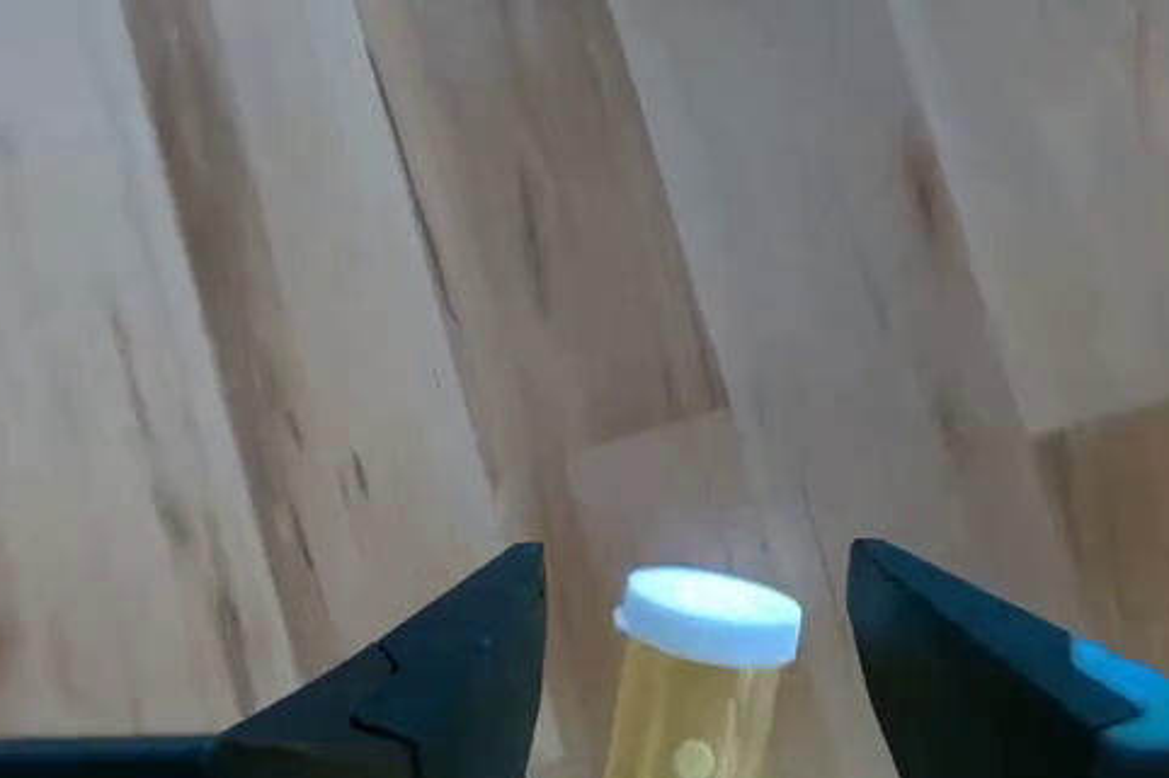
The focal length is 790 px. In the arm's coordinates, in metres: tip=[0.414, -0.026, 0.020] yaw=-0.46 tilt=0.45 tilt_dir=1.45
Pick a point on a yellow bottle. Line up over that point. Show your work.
Yellow bottle: pixel (690, 704)
Spot straight below the gripper: (721, 555)
Offset right in the picture ≈ -0.005 m
Offset up in the picture ≈ -0.024 m
Picture right, in the arm's axes = (cos(yaw), sin(yaw)) = (cos(-0.46), sin(-0.46)) = (0.896, -0.444)
Picture up, in the arm's axes = (-sin(yaw), cos(yaw)) = (0.444, 0.896)
Move = offset right × picture right + offset up × picture up = -0.005 × (0.896, -0.444) + (-0.024) × (0.444, 0.896) = (-0.015, -0.019) m
New position = tip + move = (0.414, -0.026) + (-0.015, -0.019) = (0.399, -0.045) m
Distance to move = √((-0.015)² + (-0.019)²) = 0.024 m
Lined up before the move (within 0.02 m)? 0.024 ≥ 0.02, so no
